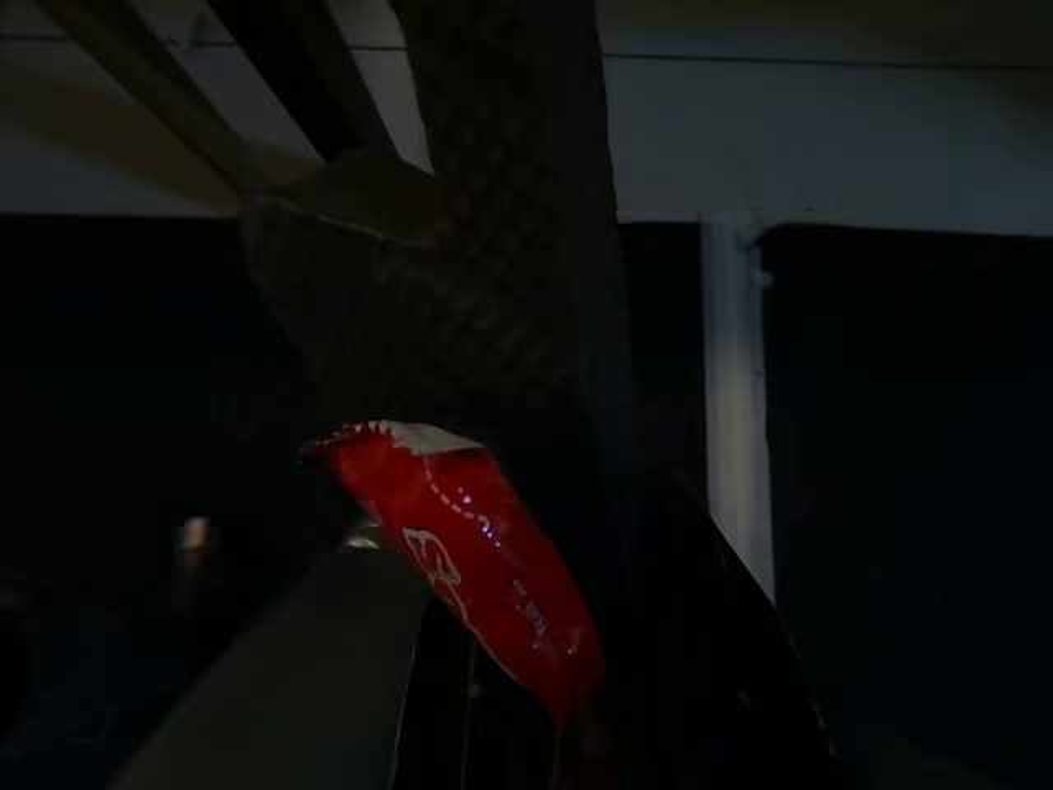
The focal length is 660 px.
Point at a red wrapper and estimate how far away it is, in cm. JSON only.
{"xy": [469, 562], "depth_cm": 5.9}
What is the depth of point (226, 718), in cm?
9.6
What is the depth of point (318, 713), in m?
0.085
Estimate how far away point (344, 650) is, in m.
0.100
